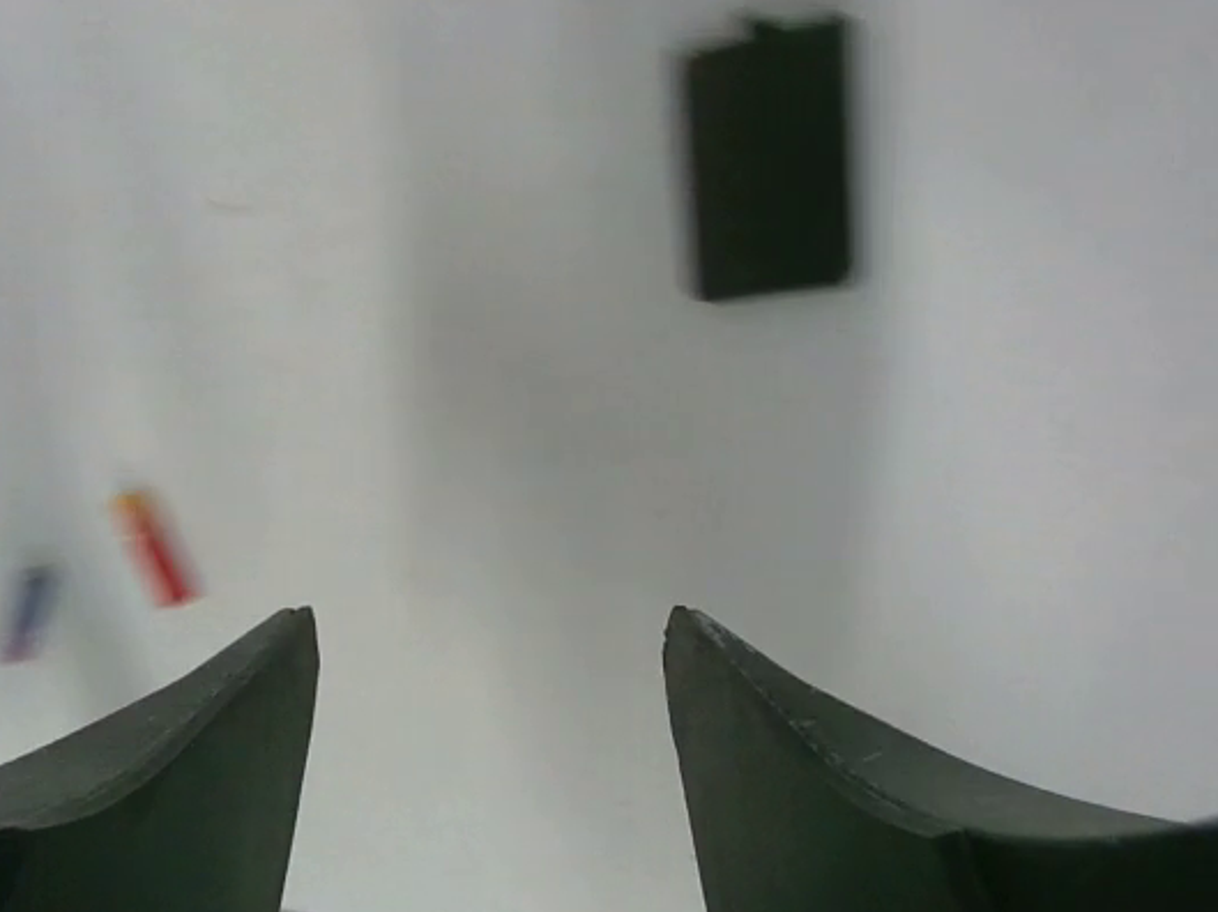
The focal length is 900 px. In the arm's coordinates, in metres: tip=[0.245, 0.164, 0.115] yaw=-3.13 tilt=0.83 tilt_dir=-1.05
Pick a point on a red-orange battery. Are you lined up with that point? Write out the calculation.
Red-orange battery: pixel (155, 551)
Spot straight below the gripper: (673, 528)
Offset right in the image ≈ -0.185 m
Offset up in the image ≈ -0.023 m
Image right, in the arm's axes = (cos(yaw), sin(yaw)) = (cos(-3.13), sin(-3.13)) = (-1.000, -0.012)
Image up, in the arm's axes = (-sin(yaw), cos(yaw)) = (0.012, -1.000)
Move = offset right × image right + offset up × image up = -0.185 × (-1.000, -0.012) + (-0.023) × (0.012, -1.000) = (0.185, 0.025) m
New position = tip + move = (0.245, 0.164) + (0.185, 0.025) = (0.430, 0.189) m
Length of the move = √(0.185² + 0.025²) = 0.187 m
Lined up (within 0.02 m)? 0.187 ≥ 0.02, so no
